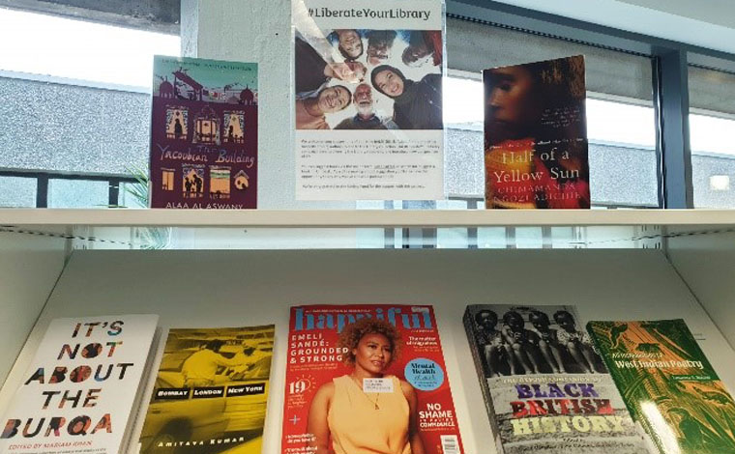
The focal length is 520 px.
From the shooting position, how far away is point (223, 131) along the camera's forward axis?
0.94 metres

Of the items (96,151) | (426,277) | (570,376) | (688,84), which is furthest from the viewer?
(688,84)

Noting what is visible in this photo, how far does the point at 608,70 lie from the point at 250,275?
251cm

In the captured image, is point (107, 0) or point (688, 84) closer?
point (107, 0)

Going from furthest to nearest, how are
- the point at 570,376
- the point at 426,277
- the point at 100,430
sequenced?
the point at 426,277 > the point at 570,376 > the point at 100,430

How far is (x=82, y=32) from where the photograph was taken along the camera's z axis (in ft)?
6.61

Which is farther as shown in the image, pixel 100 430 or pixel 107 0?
pixel 107 0

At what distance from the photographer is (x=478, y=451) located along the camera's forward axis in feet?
2.75

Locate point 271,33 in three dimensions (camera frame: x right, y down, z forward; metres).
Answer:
(-0.37, -0.75, 2.02)

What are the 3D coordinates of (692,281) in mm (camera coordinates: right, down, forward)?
(701, 118, 1128)

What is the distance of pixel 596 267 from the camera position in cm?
116

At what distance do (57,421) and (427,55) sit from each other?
0.86 metres

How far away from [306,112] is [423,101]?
0.21 metres

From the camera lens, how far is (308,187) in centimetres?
91

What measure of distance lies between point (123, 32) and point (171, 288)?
4.88 feet

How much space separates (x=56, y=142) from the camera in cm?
196

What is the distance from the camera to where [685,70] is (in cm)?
281

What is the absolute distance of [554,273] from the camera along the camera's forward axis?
3.73 ft

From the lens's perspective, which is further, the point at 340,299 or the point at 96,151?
the point at 96,151

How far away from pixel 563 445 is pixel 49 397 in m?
0.81

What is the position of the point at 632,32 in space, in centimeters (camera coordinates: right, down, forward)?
(138, -101, 273)

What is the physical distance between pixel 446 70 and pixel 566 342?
56cm

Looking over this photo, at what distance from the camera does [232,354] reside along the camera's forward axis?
3.04 feet
